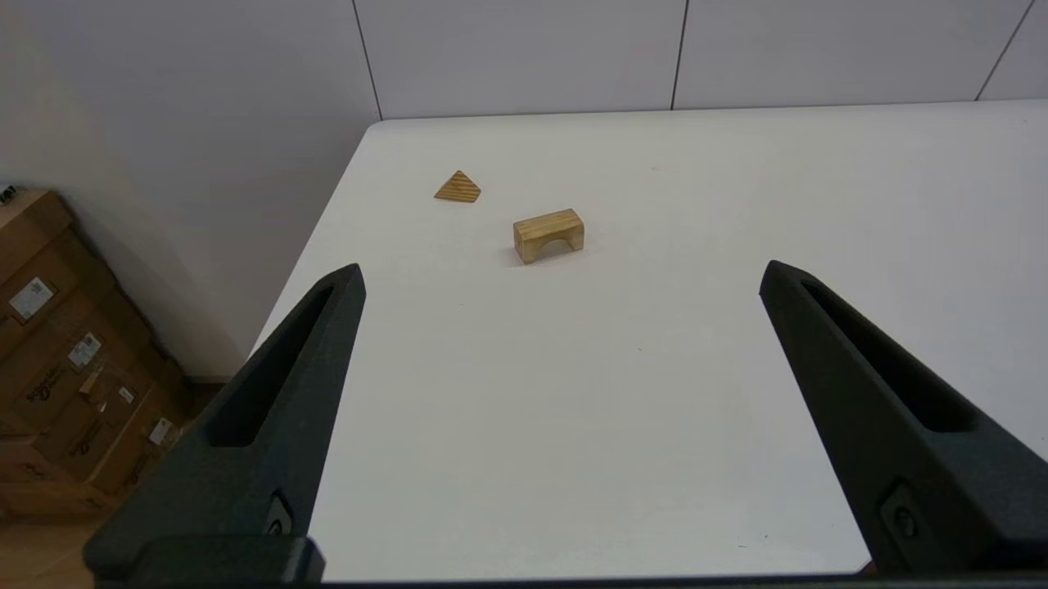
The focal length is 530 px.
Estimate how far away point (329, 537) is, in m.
0.32
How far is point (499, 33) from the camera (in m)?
0.65
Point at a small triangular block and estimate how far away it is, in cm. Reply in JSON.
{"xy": [457, 187], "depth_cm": 58.7}
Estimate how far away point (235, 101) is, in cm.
71.7
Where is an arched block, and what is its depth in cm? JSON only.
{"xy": [549, 236], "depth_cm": 48.0}
